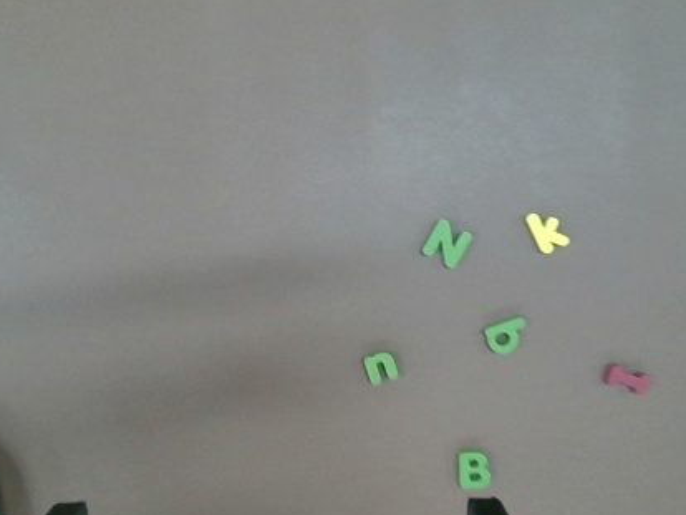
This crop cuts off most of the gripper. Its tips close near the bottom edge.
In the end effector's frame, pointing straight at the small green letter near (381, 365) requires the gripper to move down.
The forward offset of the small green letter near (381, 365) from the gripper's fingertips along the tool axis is 357 millimeters.
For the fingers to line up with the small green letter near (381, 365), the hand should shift 64 millimeters right.
